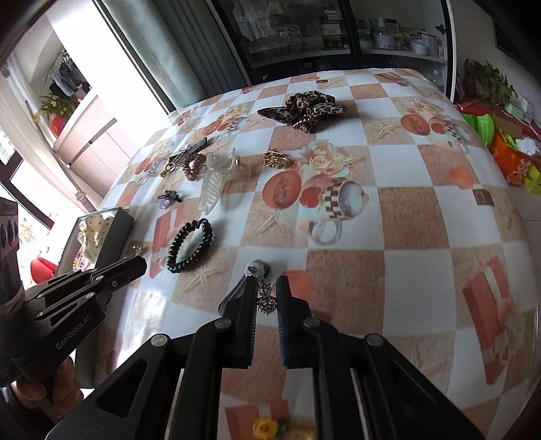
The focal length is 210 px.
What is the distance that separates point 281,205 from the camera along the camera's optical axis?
0.201 meters

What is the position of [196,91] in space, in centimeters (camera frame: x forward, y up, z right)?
(50.1, 42.2, -20.8)

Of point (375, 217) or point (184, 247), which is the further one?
point (184, 247)

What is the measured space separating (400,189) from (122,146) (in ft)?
4.076

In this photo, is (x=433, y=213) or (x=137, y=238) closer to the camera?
(x=433, y=213)

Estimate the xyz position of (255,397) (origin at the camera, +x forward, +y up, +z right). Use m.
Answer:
(0.117, -0.123, -0.007)

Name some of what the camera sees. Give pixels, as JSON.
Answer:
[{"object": "pearl drop earring", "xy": [262, 284]}]

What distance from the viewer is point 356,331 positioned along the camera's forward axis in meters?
0.122

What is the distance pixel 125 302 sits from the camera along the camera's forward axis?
0.680 feet

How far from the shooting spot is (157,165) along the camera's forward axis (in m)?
0.358

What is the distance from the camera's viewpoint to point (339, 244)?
0.527ft

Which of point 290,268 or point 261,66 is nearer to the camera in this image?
point 290,268

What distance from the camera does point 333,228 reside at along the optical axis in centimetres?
16.9

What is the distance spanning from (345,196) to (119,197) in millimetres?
409

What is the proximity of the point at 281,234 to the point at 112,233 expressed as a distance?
0.246 m

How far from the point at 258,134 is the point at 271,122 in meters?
0.033

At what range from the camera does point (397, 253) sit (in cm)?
13.8

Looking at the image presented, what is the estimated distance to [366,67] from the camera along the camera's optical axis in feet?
1.804
